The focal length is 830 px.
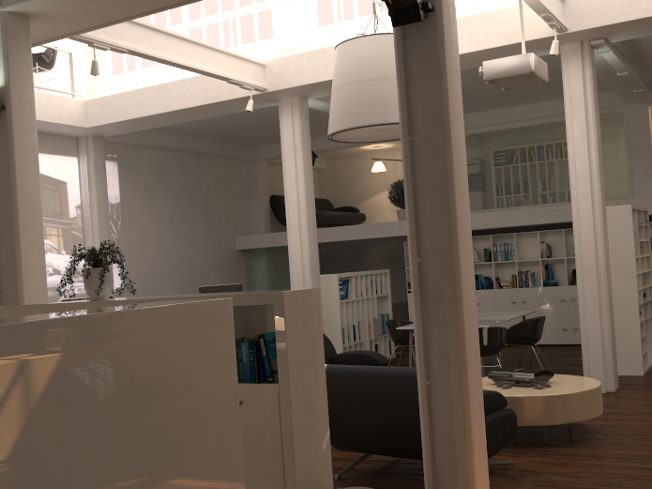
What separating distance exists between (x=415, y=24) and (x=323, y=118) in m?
12.1

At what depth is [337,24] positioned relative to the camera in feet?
47.3

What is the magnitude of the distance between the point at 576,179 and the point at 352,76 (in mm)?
4105

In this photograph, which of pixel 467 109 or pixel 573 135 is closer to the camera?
pixel 573 135

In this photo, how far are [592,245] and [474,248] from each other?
730cm

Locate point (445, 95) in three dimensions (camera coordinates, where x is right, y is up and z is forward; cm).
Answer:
(91, 114, 645)

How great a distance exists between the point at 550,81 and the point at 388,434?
10.9 meters

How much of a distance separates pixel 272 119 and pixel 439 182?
39.8 ft

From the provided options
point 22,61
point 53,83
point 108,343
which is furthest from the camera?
point 53,83

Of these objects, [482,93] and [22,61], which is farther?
[482,93]

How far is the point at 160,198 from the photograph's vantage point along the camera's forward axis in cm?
1886

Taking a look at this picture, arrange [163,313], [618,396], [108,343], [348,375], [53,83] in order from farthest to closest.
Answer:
[53,83]
[618,396]
[348,375]
[163,313]
[108,343]

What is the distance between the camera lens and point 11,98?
28.5 feet

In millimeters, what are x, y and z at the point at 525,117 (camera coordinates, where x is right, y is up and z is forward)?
(4437, 2817, 18908)

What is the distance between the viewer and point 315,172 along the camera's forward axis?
1012 inches

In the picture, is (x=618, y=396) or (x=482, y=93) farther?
(x=482, y=93)

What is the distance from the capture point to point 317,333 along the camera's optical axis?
241 inches

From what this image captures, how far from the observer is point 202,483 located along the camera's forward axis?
187 inches

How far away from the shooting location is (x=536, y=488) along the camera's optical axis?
290 inches

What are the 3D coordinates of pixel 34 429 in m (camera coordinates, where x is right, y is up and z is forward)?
(-1.32, -0.84, 3.68)

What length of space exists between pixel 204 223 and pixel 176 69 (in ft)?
17.1

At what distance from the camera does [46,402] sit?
3754 millimetres

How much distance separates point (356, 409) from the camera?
7617 mm
